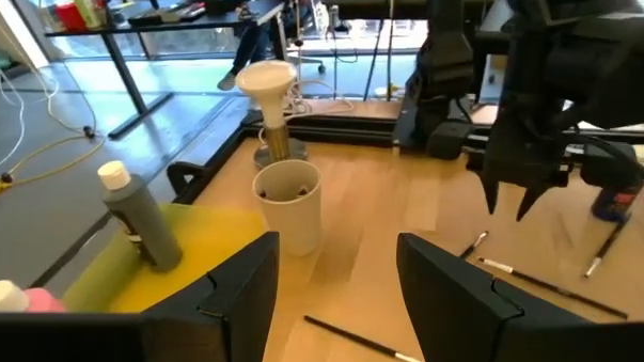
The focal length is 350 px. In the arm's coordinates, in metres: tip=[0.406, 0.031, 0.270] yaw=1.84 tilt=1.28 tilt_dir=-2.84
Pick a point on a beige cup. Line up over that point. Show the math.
Beige cup: pixel (288, 205)
Going straight down, the gripper lands: below the image
Offset right in the image ≈ -0.046 m
Offset up in the image ≈ 0.223 m
Image right, in the arm's axes = (cos(yaw), sin(yaw)) = (cos(1.84), sin(1.84)) = (-0.266, 0.964)
Image up, in the arm's axes = (-sin(yaw), cos(yaw)) = (-0.964, -0.266)
Move = offset right × image right + offset up × image up = -0.046 × (-0.266, 0.964) + 0.223 × (-0.964, -0.266) = (-0.203, -0.104) m
Target = tip + move = (0.406, 0.031) + (-0.203, -0.104) = (0.203, -0.073) m
Length of the move = √((-0.203)² + (-0.104)²) = 0.228 m
Lined up before moving (within 0.02 m)? 0.228 ≥ 0.02, so no
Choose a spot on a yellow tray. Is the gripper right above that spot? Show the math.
Yellow tray: pixel (211, 242)
Going straight down, the gripper lands: below the image
Offset right in the image ≈ -0.172 m
Offset up in the image ≈ 0.272 m
Image right, in the arm's axes = (cos(yaw), sin(yaw)) = (cos(1.84), sin(1.84)) = (-0.266, 0.964)
Image up, in the arm's axes = (-sin(yaw), cos(yaw)) = (-0.964, -0.266)
Move = offset right × image right + offset up × image up = -0.172 × (-0.266, 0.964) + 0.272 × (-0.964, -0.266) = (-0.216, -0.238) m
Target = tip + move = (0.406, 0.031) + (-0.216, -0.238) = (0.190, -0.207) m
Length of the move = √((-0.216)² + (-0.238)²) = 0.321 m
Lined up (within 0.02 m)? 0.321 ≥ 0.02, so no
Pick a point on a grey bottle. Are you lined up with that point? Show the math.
Grey bottle: pixel (136, 215)
Going straight down, the gripper lands: below the image
Offset right in the image ≈ -0.227 m
Offset up in the image ≈ 0.227 m
Image right, in the arm's axes = (cos(yaw), sin(yaw)) = (cos(1.84), sin(1.84)) = (-0.266, 0.964)
Image up, in the arm's axes = (-sin(yaw), cos(yaw)) = (-0.964, -0.266)
Move = offset right × image right + offset up × image up = -0.227 × (-0.266, 0.964) + 0.227 × (-0.964, -0.266) = (-0.158, -0.279) m
Target = tip + move = (0.406, 0.031) + (-0.158, -0.279) = (0.248, -0.248) m
Length of the move = √((-0.158)² + (-0.279)²) = 0.321 m
Lined up (within 0.02 m)? 0.321 ≥ 0.02, so no
